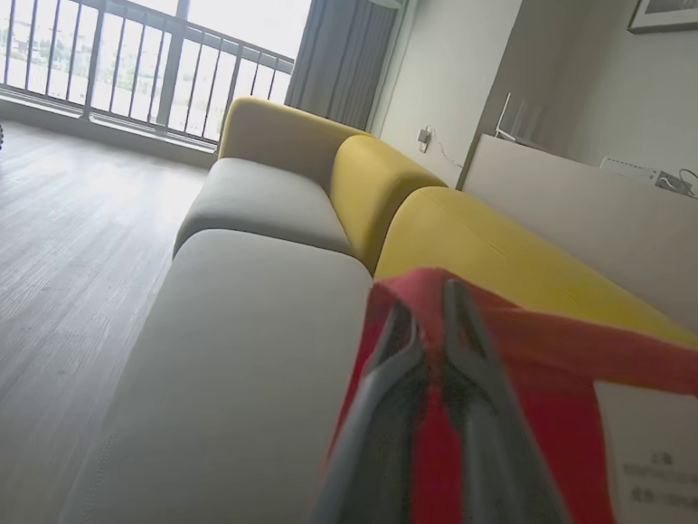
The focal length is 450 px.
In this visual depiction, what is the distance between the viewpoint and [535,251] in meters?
0.89

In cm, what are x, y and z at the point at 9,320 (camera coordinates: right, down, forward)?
(-92.2, 15.7, 136.9)

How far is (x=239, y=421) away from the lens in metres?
0.71

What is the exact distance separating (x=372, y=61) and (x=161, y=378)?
2911 millimetres

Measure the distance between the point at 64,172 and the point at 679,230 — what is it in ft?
9.12

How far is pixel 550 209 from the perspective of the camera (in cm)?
118.6

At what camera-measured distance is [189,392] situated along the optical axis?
0.74 m

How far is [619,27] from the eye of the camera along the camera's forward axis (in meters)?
1.28

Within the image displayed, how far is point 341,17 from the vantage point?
2997 mm

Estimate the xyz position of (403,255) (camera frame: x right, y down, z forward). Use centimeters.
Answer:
(16.2, -1.9, 132.0)

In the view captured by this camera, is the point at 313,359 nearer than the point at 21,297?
Yes

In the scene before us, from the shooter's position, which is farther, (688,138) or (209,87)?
(209,87)

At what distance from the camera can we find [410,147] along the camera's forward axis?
227.2cm

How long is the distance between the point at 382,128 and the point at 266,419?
240.4 centimetres

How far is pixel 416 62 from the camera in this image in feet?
7.97

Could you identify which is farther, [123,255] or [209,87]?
[209,87]

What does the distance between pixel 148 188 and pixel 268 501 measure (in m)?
2.35
